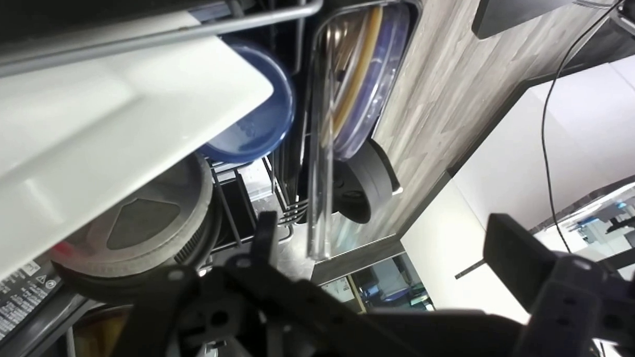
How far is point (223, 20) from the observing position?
6.05 inches

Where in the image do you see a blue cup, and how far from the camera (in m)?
[256,126], 0.193 m

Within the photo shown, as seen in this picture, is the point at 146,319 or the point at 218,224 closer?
the point at 146,319

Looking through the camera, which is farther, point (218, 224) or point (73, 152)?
point (218, 224)

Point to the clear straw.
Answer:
(321, 198)

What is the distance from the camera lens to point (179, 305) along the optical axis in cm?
9.4

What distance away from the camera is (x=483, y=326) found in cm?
9.1

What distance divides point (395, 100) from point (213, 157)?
8.142ft

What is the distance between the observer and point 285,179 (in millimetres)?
344

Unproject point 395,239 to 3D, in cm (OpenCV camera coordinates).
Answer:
(116.0, 91.1, 570.0)

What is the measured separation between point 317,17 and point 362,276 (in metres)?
5.667

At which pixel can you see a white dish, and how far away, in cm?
(110, 120), 14.2 cm

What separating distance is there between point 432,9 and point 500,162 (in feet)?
6.881

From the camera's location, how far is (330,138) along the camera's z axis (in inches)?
7.16

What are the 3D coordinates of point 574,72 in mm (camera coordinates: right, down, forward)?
(2096, -865, 3149)

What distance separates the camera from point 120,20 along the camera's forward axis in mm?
150

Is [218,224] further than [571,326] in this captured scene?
Yes

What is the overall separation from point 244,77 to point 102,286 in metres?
0.147

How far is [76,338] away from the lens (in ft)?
1.753

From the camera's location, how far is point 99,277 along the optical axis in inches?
8.11
